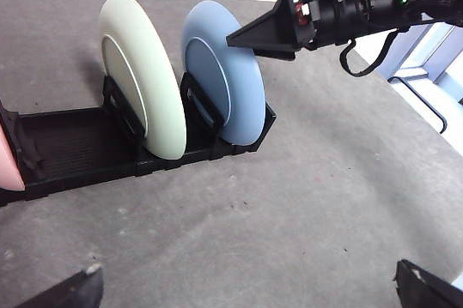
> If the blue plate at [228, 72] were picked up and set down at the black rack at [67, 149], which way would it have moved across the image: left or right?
left
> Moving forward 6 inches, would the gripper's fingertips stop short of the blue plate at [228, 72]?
yes
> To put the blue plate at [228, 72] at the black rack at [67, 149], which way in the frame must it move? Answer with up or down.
down
